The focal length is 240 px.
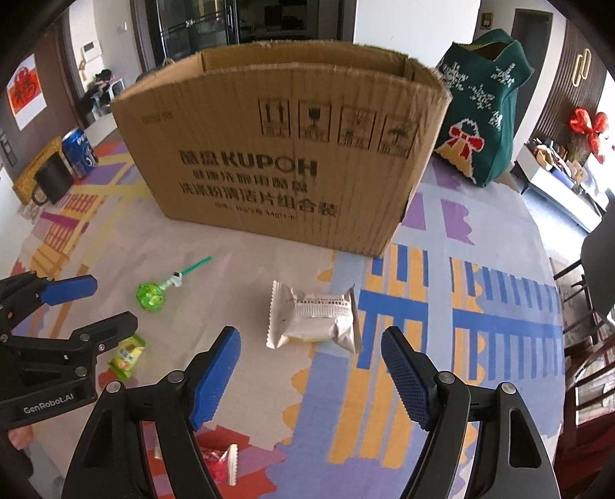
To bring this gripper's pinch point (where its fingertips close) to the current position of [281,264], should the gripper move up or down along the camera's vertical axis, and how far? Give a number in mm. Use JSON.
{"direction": "up", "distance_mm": 36}

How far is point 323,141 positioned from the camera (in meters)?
0.113

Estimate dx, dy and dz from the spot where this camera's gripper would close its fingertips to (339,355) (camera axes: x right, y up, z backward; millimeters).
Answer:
(20, -29, -32)

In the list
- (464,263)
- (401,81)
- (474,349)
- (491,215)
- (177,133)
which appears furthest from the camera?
(491,215)

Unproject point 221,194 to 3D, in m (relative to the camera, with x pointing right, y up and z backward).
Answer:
(-0.070, 0.055, -0.171)

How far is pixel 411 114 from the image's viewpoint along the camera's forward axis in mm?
86

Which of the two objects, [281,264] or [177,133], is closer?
[177,133]

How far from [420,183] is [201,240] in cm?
25.7

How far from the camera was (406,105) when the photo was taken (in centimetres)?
8.4

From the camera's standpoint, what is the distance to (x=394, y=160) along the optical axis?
11.2 centimetres

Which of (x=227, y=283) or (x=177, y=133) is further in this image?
(x=227, y=283)

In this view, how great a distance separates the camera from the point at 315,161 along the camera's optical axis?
127 mm

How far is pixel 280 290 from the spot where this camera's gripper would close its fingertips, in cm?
4.8

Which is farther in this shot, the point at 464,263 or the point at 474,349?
the point at 464,263

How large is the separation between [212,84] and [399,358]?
0.160m

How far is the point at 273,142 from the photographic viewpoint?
0.121 metres

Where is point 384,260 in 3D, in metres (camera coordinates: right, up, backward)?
(0.065, 0.003, -0.203)

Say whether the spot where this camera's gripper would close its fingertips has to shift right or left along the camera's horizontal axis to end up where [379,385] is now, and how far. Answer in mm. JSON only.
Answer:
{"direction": "right", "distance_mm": 48}

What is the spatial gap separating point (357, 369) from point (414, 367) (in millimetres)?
87

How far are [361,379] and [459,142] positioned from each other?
11.66 inches

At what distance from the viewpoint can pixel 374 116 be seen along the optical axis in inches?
3.70

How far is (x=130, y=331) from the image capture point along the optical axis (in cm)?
12.2

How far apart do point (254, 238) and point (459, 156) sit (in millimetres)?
277

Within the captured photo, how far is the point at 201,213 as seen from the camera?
7.91 inches

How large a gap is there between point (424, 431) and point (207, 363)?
158mm

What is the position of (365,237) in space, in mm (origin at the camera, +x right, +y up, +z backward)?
(42, 21, -178)

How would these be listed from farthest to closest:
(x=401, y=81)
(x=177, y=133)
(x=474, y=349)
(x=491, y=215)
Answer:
(x=491, y=215), (x=474, y=349), (x=177, y=133), (x=401, y=81)
